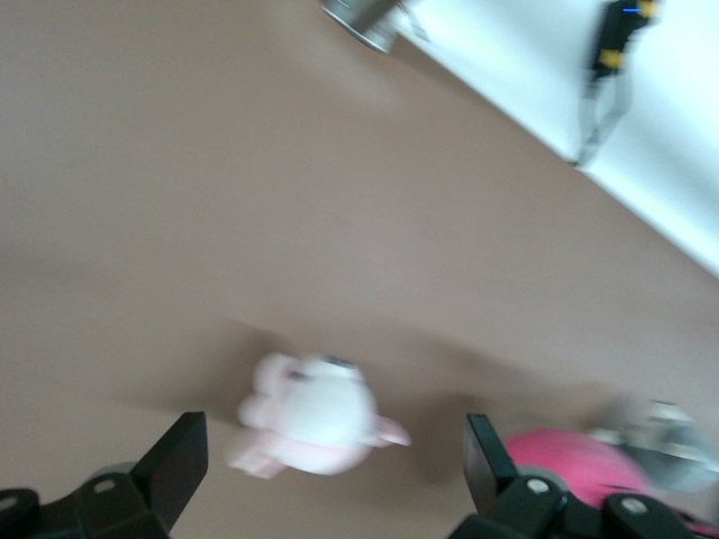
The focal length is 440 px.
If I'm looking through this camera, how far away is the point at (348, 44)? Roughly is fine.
20 inches
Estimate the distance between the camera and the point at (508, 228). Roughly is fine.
26 inches
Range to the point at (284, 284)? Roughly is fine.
21 inches
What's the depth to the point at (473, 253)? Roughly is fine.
25 inches
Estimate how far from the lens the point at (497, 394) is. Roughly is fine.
27 inches
